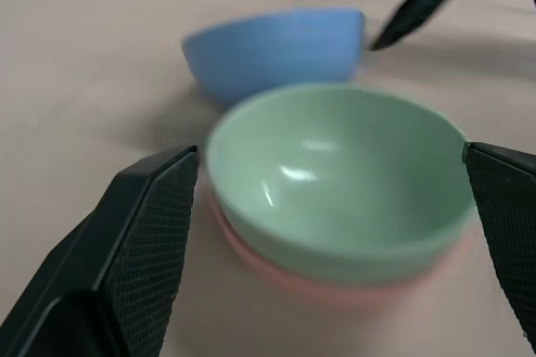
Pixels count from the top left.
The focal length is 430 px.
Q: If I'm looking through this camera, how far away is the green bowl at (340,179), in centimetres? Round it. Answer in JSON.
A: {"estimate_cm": 27}
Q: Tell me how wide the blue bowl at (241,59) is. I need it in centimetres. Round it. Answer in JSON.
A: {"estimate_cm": 4}
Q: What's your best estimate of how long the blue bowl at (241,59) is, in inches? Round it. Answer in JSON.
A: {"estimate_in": 5}
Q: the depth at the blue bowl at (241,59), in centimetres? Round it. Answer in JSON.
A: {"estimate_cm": 27}
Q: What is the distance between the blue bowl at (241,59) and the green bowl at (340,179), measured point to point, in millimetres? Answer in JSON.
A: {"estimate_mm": 98}
